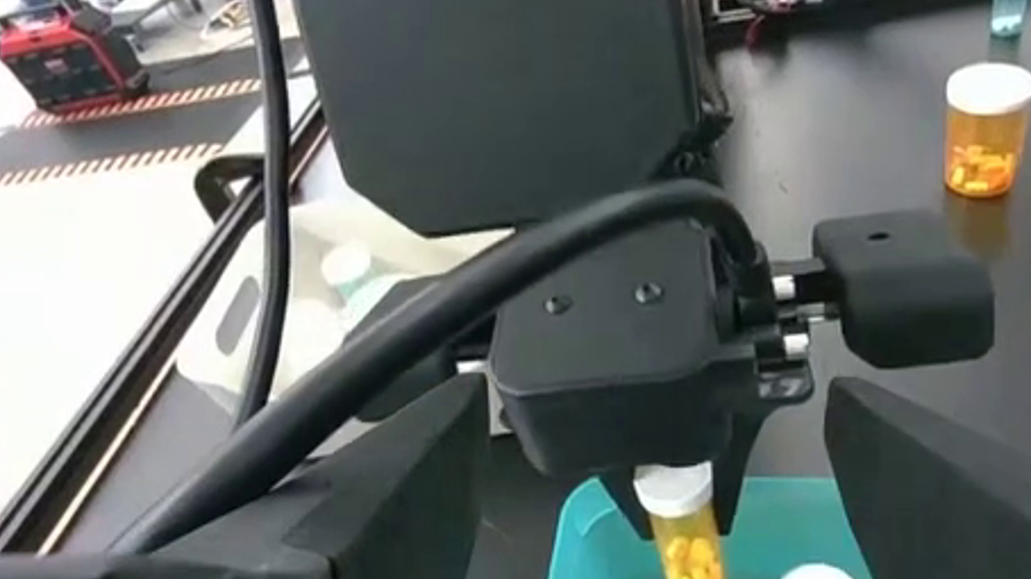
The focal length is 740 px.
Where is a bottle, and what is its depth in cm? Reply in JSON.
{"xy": [691, 541], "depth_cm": 24.6}
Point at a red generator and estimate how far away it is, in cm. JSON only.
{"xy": [60, 46], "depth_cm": 306.0}
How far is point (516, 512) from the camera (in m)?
0.36
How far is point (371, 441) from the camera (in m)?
0.08
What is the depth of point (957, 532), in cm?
7.4
